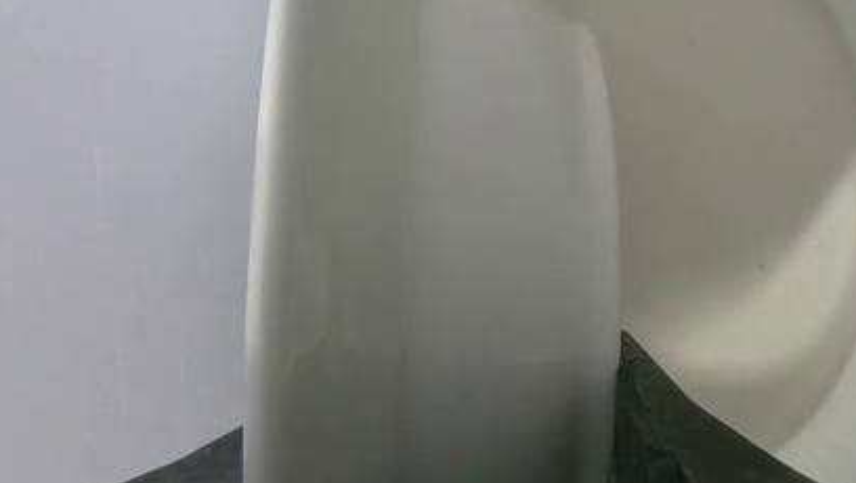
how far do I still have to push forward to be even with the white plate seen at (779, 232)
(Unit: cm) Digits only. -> 4.5
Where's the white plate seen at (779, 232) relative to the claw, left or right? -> right
